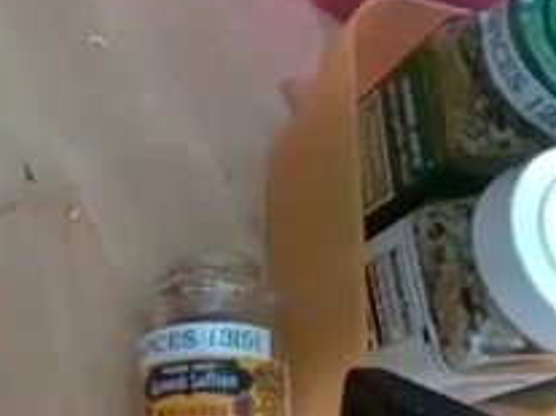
> Tell me the distance from the viewpoint to pixel (89, 108).
29.1 cm
> Give me the depth of pixel (457, 293).
21.4 cm
> How far back from the lens is pixel (423, 57)?
25.7 cm
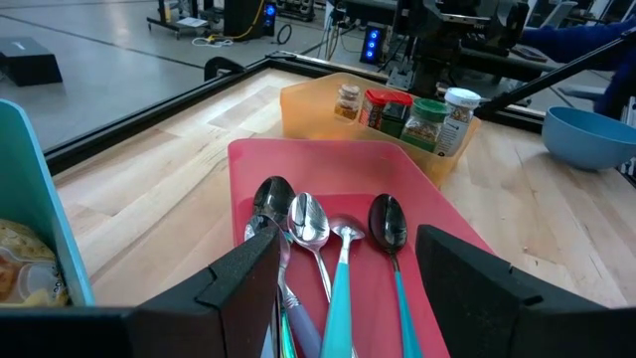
> Tell me the distance from the viewpoint to pixel (267, 26).
474.9 cm
> Give me the depth of pixel (166, 77).
311.6 cm
> How far back from the lens is pixel (493, 343)?
6.8 cm
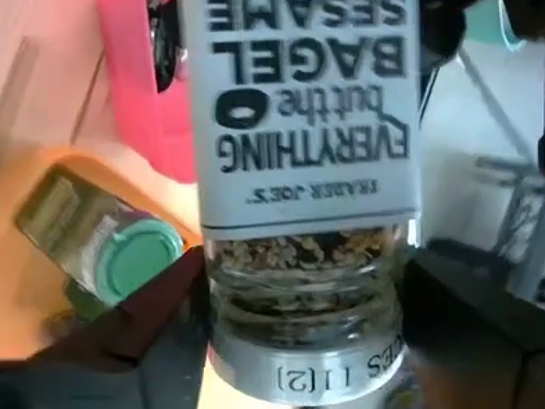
> Tell me the distance from the viewpoint to pixel (156, 193).
33.6 cm
> Give me the depth of pixel (352, 379).
8.9 cm
> How far back from the lens is pixel (386, 230)?
8.4 cm
